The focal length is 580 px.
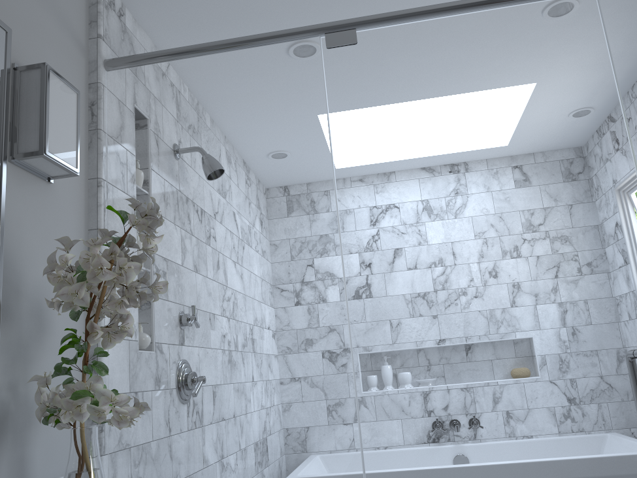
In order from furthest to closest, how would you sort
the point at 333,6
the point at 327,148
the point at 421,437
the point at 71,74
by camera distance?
the point at 327,148 > the point at 421,437 > the point at 333,6 > the point at 71,74

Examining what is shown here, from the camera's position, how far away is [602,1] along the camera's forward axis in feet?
18.2

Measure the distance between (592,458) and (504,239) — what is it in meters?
2.49

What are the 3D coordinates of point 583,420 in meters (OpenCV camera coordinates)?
(2.29, 1.57, 5.04)

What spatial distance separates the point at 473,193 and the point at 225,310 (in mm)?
3039

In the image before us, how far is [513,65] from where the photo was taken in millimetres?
5875

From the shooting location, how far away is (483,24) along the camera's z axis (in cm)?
578

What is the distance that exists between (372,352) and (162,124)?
316cm

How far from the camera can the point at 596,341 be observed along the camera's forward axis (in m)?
5.38

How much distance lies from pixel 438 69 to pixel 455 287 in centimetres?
225

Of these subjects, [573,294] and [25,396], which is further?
[573,294]

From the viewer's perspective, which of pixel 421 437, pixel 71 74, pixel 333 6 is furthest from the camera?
pixel 421 437

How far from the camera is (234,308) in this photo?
557 centimetres

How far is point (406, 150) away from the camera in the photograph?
673 cm

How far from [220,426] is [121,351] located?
1.00m

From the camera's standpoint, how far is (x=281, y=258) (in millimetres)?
6646

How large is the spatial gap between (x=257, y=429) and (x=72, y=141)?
161 inches

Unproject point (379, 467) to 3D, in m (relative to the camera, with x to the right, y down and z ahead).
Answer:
(0.54, 2.03, 5.16)

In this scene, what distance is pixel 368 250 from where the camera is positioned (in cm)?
641

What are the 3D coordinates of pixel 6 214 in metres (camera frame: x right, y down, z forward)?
(-0.74, -0.06, 1.38)

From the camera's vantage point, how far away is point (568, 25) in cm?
567

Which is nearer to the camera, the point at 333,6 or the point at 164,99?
the point at 333,6

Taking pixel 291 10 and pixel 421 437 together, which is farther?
pixel 421 437
